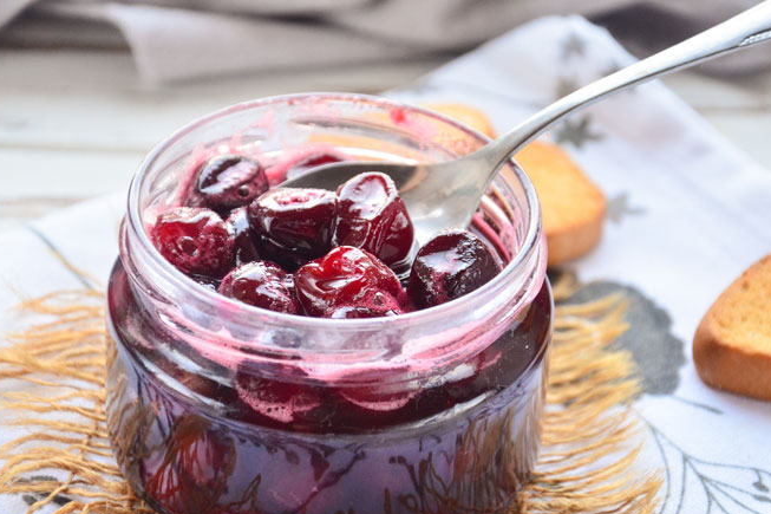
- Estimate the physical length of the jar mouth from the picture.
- That's around 7.7 centimeters.
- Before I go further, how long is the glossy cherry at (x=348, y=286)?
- About 2.0 centimeters.
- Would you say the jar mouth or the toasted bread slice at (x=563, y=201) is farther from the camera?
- The toasted bread slice is deeper.
